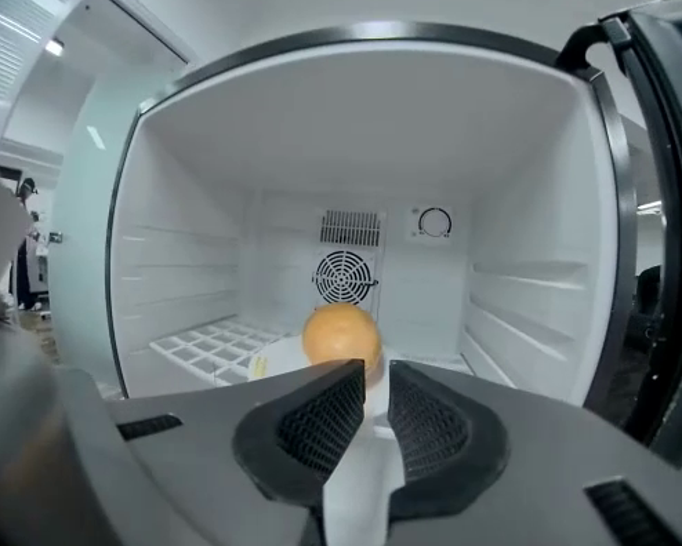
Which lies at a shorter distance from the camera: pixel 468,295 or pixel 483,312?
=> pixel 483,312
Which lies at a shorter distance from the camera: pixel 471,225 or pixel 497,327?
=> pixel 497,327
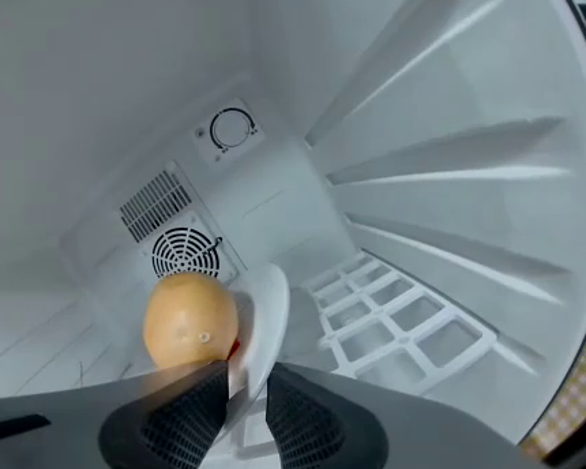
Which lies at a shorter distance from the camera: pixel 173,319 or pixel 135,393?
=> pixel 135,393
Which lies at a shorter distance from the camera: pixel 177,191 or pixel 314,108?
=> pixel 314,108
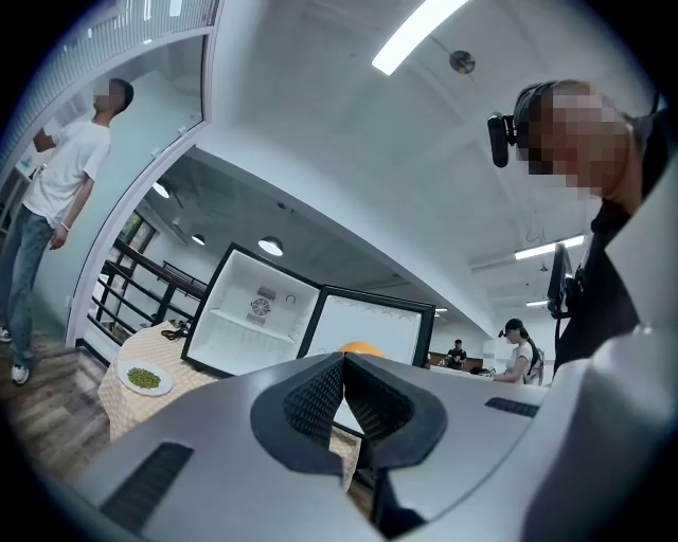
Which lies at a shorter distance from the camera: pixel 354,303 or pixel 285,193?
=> pixel 354,303
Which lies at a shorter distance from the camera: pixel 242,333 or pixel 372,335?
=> pixel 372,335
